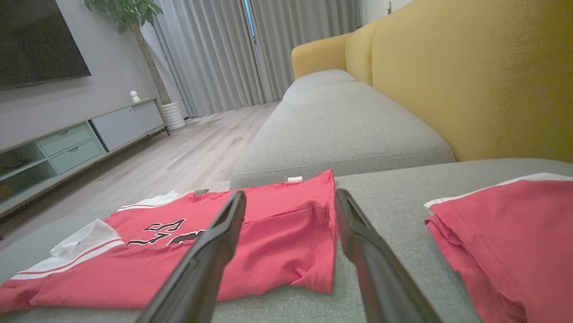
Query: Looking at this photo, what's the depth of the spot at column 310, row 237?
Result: Looks like 22.4 cm.
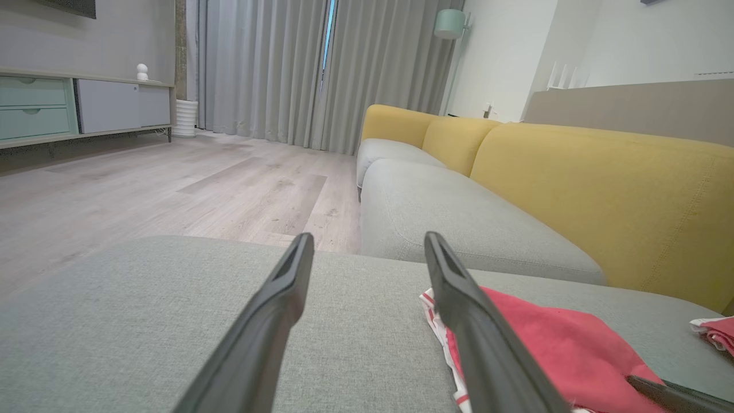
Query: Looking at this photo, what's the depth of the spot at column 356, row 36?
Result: Looks like 321.3 cm.
